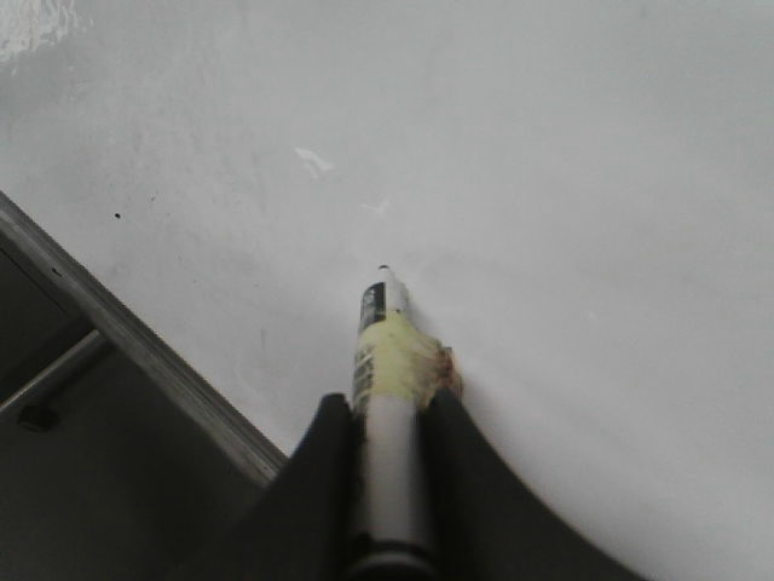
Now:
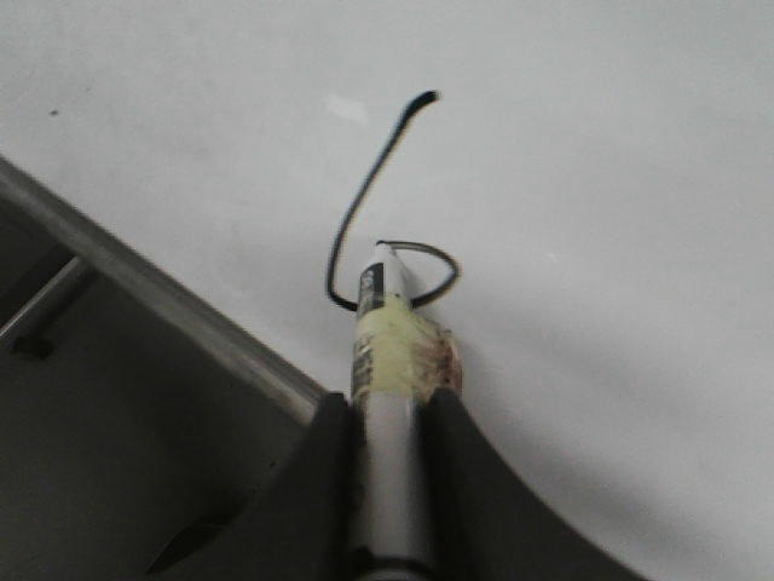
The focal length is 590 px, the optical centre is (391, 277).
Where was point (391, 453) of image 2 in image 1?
moved
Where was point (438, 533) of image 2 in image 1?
on the gripper
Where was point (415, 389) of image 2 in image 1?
moved
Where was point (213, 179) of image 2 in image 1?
[252, 287]
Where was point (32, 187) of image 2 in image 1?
[86, 276]
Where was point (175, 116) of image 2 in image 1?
[227, 230]
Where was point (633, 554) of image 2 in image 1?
out of view
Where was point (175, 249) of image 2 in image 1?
[208, 346]
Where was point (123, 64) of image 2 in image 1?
[188, 182]
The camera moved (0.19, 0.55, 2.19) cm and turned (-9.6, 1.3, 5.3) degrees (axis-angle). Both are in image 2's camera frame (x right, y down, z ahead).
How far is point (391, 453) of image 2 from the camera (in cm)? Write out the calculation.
Match in image 1: it moved, so can't triangulate
Depth ≈ 9.6 cm
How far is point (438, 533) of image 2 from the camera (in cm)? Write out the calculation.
Match in image 1: it moves with the camera, so can't triangulate
Depth ≈ 8.8 cm
